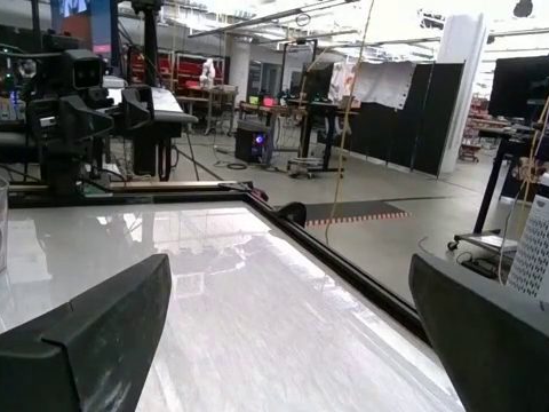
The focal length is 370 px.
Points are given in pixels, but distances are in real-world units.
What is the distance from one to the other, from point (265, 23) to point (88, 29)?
5.057m

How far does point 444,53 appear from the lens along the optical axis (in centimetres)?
554.6

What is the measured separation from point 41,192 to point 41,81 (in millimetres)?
205

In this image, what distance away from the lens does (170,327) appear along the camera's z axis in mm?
369

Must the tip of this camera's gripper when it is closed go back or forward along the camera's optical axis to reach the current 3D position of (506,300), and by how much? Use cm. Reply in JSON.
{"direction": "back", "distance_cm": 3.3}

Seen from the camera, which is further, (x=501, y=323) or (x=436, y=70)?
(x=436, y=70)

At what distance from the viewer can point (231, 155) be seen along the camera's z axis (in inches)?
224.93

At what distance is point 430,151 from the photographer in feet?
20.326

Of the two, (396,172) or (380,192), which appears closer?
(380,192)

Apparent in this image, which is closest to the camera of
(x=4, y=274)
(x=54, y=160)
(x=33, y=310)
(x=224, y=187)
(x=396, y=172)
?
(x=33, y=310)

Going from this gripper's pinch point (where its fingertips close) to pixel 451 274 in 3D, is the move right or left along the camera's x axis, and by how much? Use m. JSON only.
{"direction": "right", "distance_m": 0.038}

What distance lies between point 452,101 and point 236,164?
3.482 m

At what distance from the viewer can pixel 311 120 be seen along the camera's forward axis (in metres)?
5.489

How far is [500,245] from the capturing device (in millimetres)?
3140

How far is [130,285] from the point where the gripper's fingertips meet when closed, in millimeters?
46

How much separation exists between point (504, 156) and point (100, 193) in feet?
10.523

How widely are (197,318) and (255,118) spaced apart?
5572 mm

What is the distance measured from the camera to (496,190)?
151.93 inches

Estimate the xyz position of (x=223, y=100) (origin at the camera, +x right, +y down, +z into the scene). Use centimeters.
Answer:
(-80.8, -166.1, 578.3)

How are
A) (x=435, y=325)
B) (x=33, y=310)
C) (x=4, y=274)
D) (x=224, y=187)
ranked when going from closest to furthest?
(x=435, y=325), (x=33, y=310), (x=4, y=274), (x=224, y=187)

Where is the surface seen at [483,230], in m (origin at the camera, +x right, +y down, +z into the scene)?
(2.011, 0.238, 3.659)

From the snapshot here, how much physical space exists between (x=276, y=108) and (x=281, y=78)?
469 mm

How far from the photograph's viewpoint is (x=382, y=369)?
0.355 metres

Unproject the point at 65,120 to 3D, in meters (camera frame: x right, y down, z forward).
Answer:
(-0.304, -0.124, 0.520)

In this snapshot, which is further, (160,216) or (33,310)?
(160,216)

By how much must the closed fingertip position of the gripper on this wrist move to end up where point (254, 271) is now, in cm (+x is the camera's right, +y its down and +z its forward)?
(-3.3, 7.1, 39.8)

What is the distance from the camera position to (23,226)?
545 millimetres
